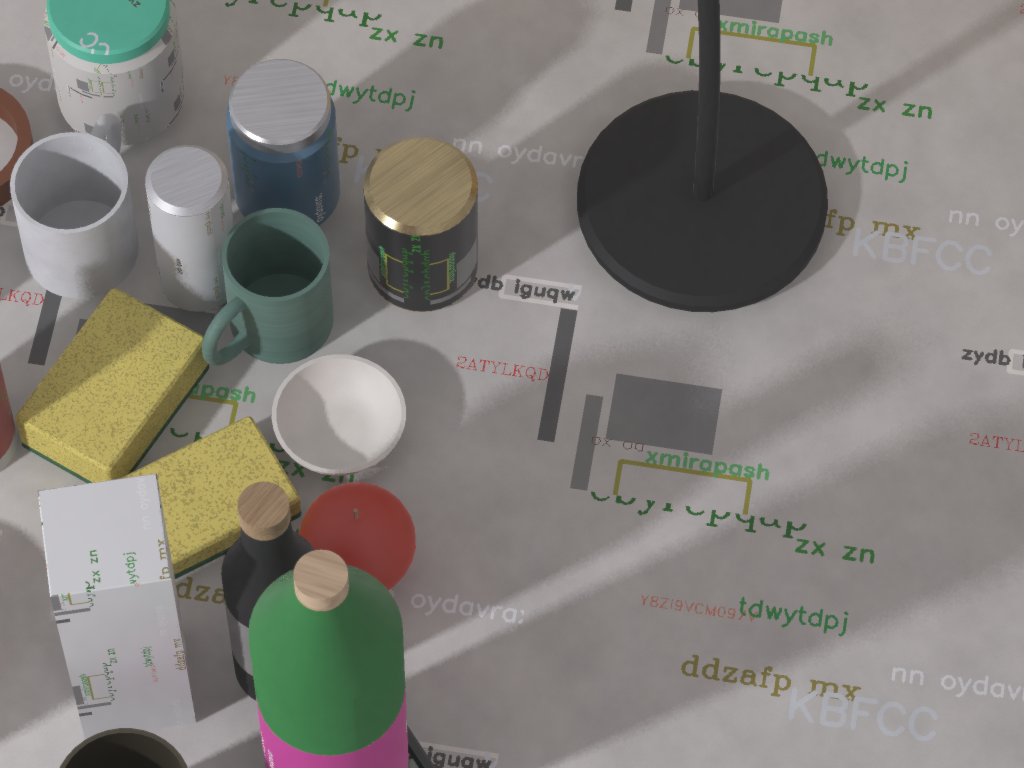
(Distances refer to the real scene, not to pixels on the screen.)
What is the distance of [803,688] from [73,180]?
23.45 inches

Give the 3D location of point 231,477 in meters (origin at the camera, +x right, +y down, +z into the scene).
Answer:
(-0.180, 0.060, 2.366)

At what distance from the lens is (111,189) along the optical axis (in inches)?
96.80

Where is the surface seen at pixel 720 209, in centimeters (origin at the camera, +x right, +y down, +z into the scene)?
(14.0, -11.7, 247.1)

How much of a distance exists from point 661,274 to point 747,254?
0.196 ft

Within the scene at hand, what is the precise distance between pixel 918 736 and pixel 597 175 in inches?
17.56

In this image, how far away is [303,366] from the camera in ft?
7.879

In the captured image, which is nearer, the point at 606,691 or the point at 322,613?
the point at 322,613

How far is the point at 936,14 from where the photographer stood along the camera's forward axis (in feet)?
8.422

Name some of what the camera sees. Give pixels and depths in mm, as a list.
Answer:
- bowl [338,414]: 2412 mm
- jar [283,140]: 2374 mm

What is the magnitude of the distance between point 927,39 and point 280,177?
1.566 ft

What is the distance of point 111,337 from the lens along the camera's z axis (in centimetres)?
239.5

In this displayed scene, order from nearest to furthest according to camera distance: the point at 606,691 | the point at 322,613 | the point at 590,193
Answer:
the point at 322,613 → the point at 606,691 → the point at 590,193

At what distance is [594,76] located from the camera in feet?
8.335

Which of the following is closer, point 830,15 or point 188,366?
point 188,366

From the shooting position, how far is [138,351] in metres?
2.390

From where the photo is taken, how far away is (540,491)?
2.391 metres

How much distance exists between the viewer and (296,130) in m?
2.378
